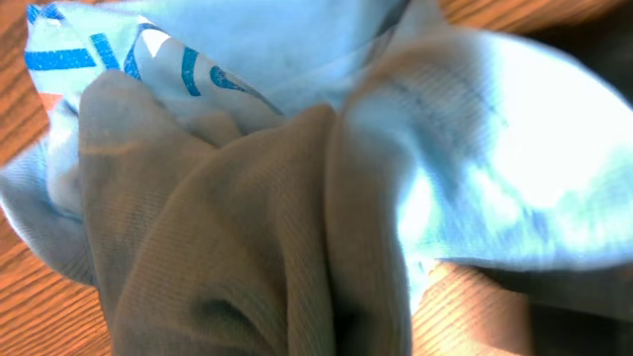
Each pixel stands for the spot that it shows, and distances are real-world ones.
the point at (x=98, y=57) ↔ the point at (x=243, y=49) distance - 0.068 m.
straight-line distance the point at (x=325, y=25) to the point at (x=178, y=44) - 0.075 m.
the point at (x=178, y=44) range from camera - 0.156 m.
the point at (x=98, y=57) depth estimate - 0.150 m.
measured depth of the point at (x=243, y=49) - 0.165 m.
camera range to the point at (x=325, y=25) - 0.167 m.
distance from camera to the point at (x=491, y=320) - 0.257 m.
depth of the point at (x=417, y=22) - 0.169 m.
